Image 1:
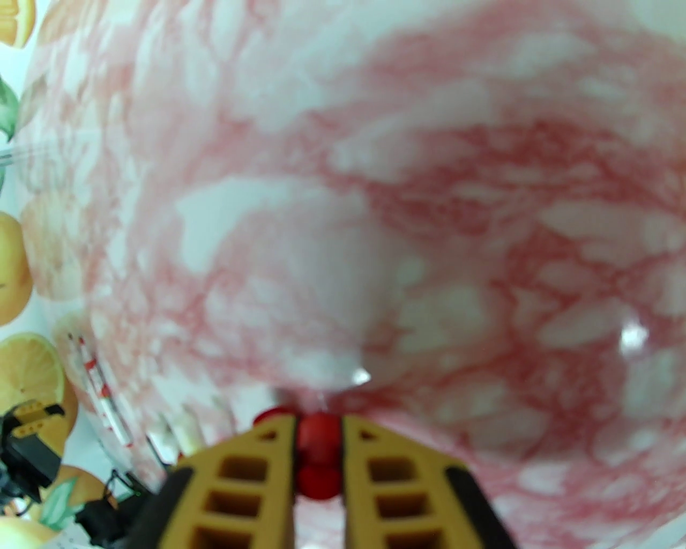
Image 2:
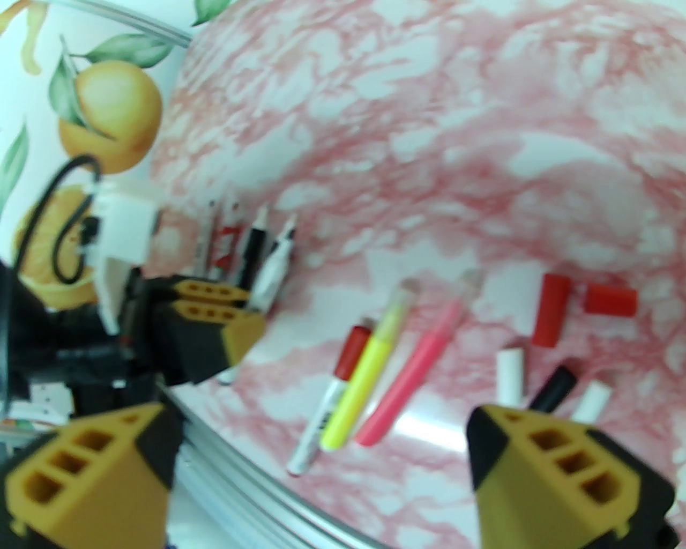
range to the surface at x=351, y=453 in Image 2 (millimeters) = 234
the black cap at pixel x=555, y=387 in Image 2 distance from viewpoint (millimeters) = 141
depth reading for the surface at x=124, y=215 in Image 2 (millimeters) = 174
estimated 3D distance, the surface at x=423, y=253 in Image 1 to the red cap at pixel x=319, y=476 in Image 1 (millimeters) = 62
